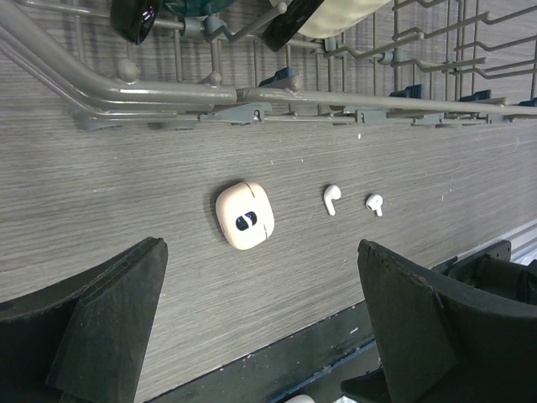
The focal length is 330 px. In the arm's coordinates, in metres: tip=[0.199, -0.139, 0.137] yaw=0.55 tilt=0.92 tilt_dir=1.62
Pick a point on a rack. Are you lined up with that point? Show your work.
Rack: pixel (103, 101)
Where the gripper would land if lowered vertically: (177, 213)
Error right in the image ≈ -0.066 m
Error up in the image ≈ 0.051 m
Image right, in the arm's axes = (cos(yaw), sin(yaw)) = (cos(0.55), sin(0.55)) = (0.853, 0.523)
Image up, in the arm's axes = (-sin(yaw), cos(yaw)) = (-0.523, 0.853)
Move = error right × image right + error up × image up = -0.066 × (0.853, 0.523) + 0.051 × (-0.523, 0.853) = (-0.083, 0.009) m
New position = tip + move = (0.199, -0.139) + (-0.083, 0.009) = (0.116, -0.130) m
Length of the move = √((-0.083)² + 0.009²) = 0.083 m
Lined up (within 0.02 m)? 0.083 ≥ 0.02, so no
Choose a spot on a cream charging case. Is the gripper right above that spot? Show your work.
Cream charging case: pixel (245, 214)
Where the gripper would land if lowered vertically: (177, 213)
Error right in the image ≈ 0.046 m
Error up in the image ≈ -0.002 m
Image right, in the arm's axes = (cos(yaw), sin(yaw)) = (cos(0.55), sin(0.55)) = (0.853, 0.523)
Image up, in the arm's axes = (-sin(yaw), cos(yaw)) = (-0.523, 0.853)
Move = error right × image right + error up × image up = 0.046 × (0.853, 0.523) + (-0.002) × (-0.523, 0.853) = (0.040, 0.022) m
New position = tip + move = (0.199, -0.139) + (0.040, 0.022) = (0.239, -0.117) m
Length of the move = √(0.040² + 0.022²) = 0.046 m
Lined up (within 0.02 m)? 0.046 ≥ 0.02, so no
